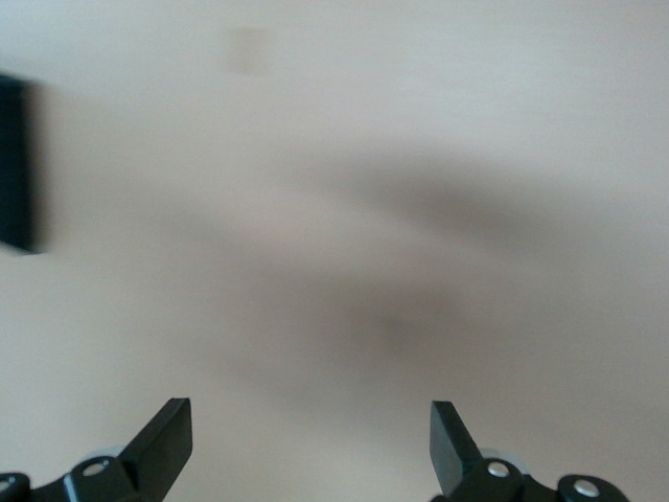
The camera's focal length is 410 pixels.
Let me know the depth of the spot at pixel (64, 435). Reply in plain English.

The z-distance from the camera to the spot at pixel (64, 435) is 47 cm.

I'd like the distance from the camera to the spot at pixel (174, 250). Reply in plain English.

In camera coordinates, the spot at pixel (174, 250) has a depth of 34 cm.

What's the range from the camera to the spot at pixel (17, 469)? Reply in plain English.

The depth of the spot at pixel (17, 469) is 51 cm.

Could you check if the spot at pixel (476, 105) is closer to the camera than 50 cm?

yes

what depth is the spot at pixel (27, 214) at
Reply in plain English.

Seen from the camera, the spot at pixel (27, 214) lies at a depth of 37 cm.

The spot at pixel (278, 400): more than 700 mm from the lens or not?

no

